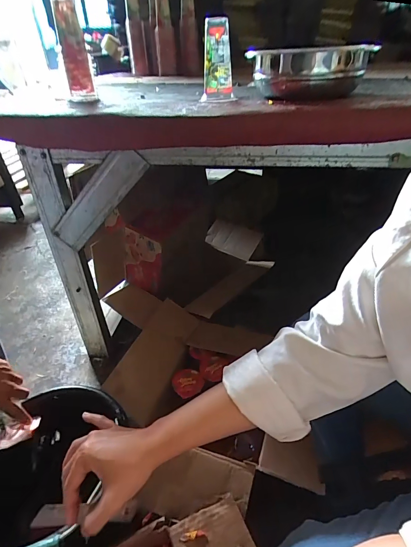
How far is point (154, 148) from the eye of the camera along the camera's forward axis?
553mm

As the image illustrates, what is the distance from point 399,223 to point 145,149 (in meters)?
0.46

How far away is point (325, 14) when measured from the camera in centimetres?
142.7

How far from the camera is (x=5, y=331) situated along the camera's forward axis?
1061mm

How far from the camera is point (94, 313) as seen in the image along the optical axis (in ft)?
2.78

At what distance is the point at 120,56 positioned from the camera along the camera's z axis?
1.46 metres

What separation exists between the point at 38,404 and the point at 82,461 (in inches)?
14.32

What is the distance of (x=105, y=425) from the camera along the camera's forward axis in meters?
0.38

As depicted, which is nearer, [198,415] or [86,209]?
[198,415]

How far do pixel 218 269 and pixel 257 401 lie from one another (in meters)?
0.75

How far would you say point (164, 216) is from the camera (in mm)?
1159

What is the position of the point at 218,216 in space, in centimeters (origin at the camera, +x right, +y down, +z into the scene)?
(5.4, -23.0, 126.8)

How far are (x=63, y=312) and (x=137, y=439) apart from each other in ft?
3.02

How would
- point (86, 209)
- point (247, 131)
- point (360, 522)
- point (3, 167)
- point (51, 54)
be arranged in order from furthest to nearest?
point (3, 167), point (51, 54), point (86, 209), point (247, 131), point (360, 522)

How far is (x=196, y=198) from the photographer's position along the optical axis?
1.13 m

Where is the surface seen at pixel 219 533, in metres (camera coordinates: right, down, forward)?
(0.023, 0.419, 0.506)

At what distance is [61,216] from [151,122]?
30.6cm

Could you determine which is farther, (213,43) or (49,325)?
(49,325)

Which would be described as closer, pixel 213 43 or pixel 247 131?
pixel 247 131

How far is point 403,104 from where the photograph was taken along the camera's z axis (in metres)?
0.49

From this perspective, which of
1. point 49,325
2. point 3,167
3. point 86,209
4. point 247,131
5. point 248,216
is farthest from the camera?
point 3,167

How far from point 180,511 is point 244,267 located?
27.98 inches

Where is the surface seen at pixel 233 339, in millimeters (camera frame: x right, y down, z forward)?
(73, 173, 823)
